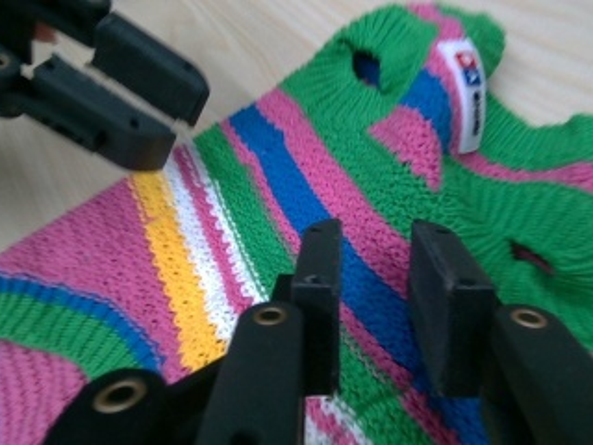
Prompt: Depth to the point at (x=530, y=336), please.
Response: 6.0 centimeters

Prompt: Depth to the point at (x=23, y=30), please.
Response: 16.1 centimeters

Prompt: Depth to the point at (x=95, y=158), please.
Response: 21.0 centimeters

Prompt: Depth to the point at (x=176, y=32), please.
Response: 24.2 centimeters

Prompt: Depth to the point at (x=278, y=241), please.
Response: 14.6 centimeters

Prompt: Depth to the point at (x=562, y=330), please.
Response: 6.0 centimeters

